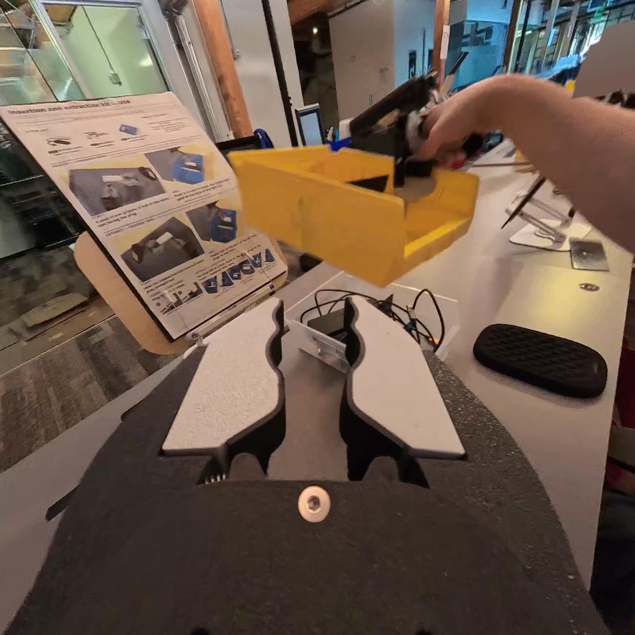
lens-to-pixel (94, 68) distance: 3.818 metres
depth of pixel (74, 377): 1.856 metres
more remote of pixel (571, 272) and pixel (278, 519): pixel (571, 272)
